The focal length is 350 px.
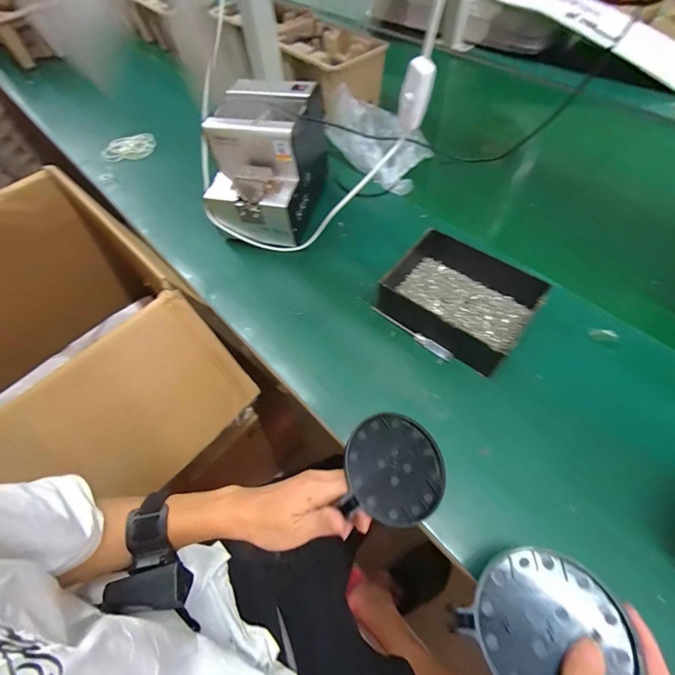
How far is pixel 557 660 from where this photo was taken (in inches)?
9.44

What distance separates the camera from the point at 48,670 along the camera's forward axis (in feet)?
0.588

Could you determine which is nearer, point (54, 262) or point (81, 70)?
point (54, 262)

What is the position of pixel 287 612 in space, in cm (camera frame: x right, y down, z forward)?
(-6.1, 33.7, 42.9)

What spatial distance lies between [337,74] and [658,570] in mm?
795

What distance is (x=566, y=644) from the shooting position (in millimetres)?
243

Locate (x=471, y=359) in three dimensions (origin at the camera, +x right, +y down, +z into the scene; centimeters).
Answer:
(16.0, 2.6, 41.8)

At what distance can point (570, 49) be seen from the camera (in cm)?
74.6

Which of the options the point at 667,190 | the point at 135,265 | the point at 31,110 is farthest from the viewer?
the point at 31,110

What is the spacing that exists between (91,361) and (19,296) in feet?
1.504

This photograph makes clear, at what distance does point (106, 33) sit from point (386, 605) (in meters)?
1.599

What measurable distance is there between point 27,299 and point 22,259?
0.095m

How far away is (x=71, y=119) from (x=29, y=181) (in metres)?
0.797

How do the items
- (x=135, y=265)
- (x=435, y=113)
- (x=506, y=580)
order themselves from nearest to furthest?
(x=506, y=580)
(x=135, y=265)
(x=435, y=113)

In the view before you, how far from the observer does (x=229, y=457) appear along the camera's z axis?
74.4cm

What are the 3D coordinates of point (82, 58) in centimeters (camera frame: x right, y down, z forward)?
(-70.1, -76.8, 96.4)

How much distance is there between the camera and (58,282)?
709 millimetres

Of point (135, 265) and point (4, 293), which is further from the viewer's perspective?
point (135, 265)

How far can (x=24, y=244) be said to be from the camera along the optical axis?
2.020ft

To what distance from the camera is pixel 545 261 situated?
0.741 meters

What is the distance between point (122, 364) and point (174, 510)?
0.177 m

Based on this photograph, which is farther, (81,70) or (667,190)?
(81,70)

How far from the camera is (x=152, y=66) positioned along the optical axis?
971mm
